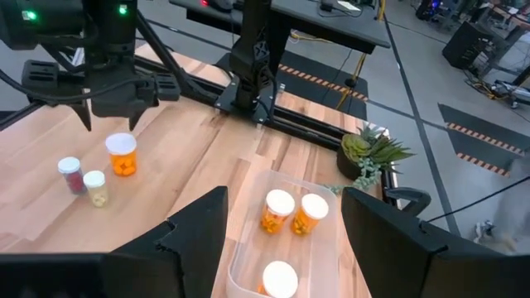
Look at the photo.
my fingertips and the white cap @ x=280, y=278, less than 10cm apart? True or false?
false
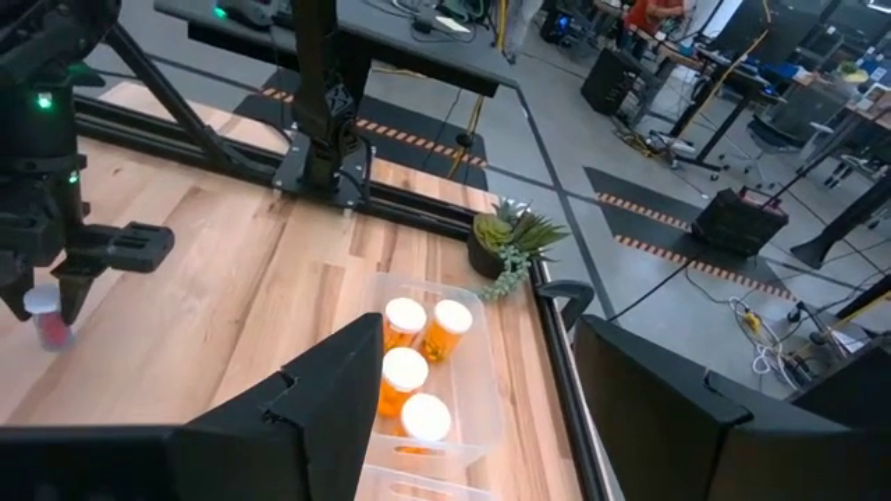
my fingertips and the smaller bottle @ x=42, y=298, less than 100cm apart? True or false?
true
